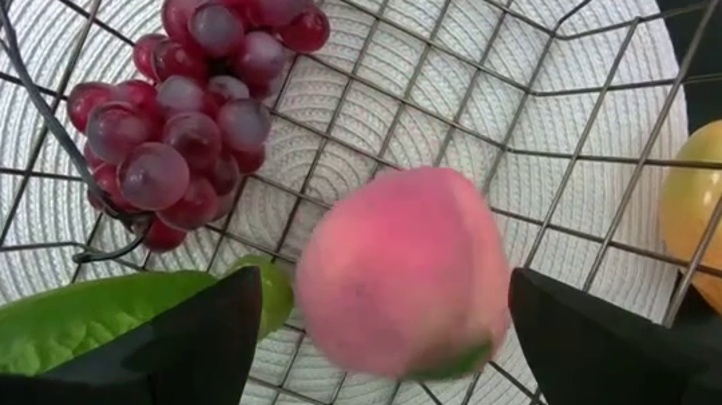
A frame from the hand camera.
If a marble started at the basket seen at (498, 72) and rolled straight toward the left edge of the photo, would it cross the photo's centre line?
yes
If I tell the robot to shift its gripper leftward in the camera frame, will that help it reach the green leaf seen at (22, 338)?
yes
